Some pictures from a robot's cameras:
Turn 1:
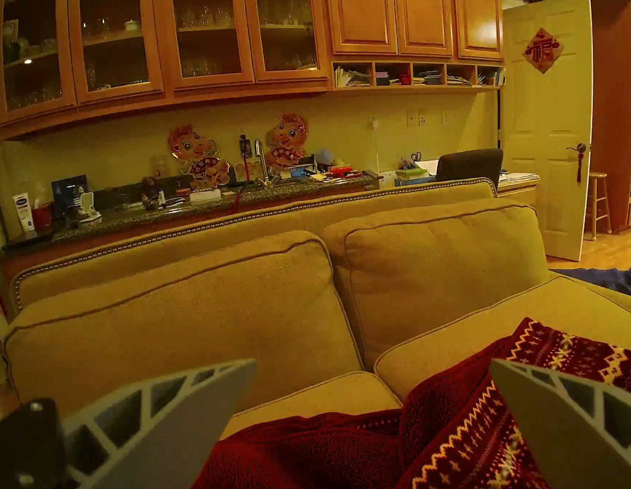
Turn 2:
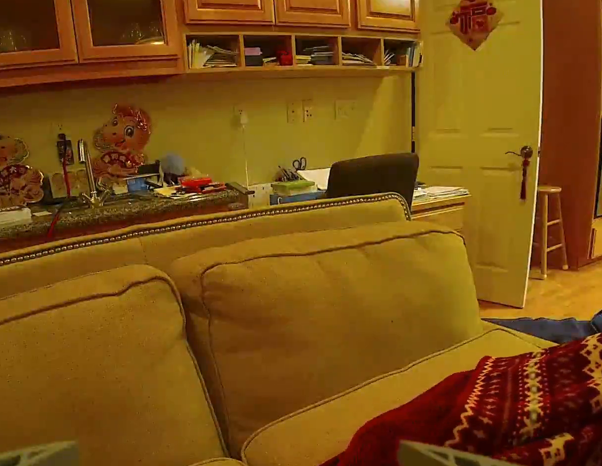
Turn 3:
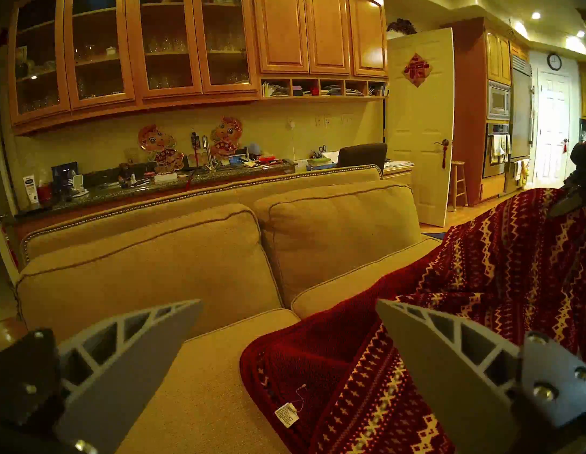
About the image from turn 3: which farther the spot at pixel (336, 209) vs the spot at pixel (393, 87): the spot at pixel (393, 87)
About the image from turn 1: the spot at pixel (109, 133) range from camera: 6.3 ft
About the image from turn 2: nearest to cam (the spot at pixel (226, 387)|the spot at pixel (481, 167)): the spot at pixel (226, 387)
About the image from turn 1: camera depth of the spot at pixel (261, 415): 1.8 ft
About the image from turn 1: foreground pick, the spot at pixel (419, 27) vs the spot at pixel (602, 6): the spot at pixel (419, 27)
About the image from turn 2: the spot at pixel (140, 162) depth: 7.2 ft
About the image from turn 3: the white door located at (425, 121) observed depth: 8.4 ft
